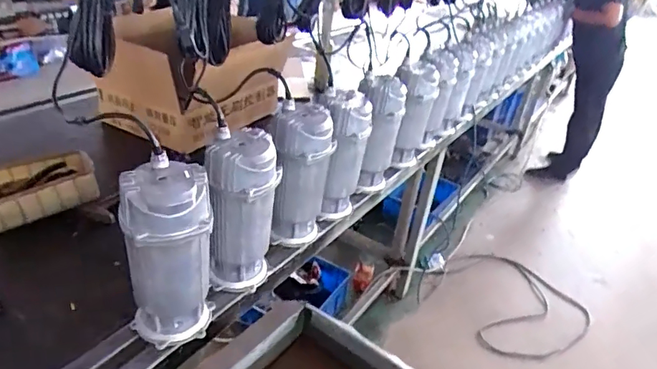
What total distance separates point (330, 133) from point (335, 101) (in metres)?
0.115

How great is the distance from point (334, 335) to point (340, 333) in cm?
1.2

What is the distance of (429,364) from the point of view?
194.4 centimetres

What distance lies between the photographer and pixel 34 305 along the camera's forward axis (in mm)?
1004

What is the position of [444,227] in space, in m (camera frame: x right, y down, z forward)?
(0.590, 0.217, 2.444)

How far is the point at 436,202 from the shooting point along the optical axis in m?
2.609

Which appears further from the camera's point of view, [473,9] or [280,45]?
[473,9]

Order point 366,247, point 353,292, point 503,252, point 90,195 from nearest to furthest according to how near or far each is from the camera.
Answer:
point 90,195, point 353,292, point 366,247, point 503,252

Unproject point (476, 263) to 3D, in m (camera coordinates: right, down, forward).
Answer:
(0.729, 0.391, 2.371)

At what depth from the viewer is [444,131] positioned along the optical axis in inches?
65.71

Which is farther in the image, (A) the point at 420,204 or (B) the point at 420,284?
(B) the point at 420,284

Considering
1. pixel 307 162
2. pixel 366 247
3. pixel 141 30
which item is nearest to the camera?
pixel 307 162

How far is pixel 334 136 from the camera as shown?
1025 millimetres

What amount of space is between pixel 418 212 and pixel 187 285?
1.266 metres

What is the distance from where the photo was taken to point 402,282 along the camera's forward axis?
2062 mm

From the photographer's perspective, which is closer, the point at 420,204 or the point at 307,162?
the point at 307,162

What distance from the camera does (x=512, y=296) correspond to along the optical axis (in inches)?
85.89

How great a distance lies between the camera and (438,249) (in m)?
2.367

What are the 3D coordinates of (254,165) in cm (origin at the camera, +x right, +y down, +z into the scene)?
(-12.4, -3.2, 79.8)

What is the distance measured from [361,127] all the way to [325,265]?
3.760 ft

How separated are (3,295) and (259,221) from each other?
59.8 centimetres

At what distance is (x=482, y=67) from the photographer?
5.726ft

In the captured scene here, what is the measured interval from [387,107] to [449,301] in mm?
1240
